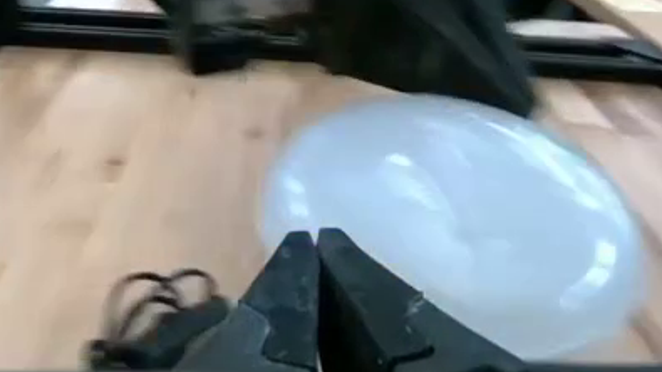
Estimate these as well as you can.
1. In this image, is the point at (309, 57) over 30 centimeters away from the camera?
Yes.
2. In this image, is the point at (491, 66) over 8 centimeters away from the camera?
Yes.
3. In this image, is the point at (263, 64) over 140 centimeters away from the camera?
No.
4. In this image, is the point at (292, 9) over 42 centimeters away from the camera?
No.
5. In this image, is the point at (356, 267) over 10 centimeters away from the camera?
No.
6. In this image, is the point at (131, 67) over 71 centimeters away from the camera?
No.
